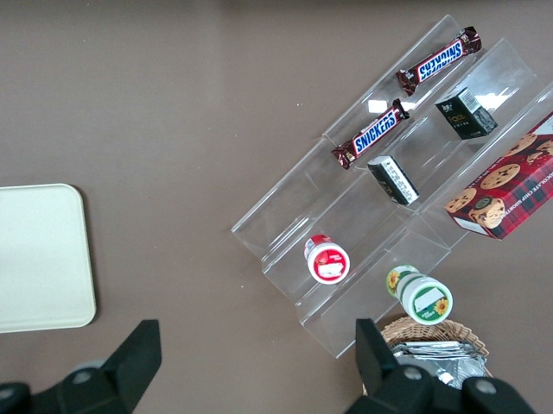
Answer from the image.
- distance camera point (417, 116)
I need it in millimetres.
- Around 580mm.
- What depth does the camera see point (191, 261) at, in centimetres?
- Its depth is about 61.9cm.
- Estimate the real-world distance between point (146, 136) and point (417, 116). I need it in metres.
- The distance is about 0.462m.
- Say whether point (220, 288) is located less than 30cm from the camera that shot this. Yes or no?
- no
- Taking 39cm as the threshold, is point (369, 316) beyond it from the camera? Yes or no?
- yes
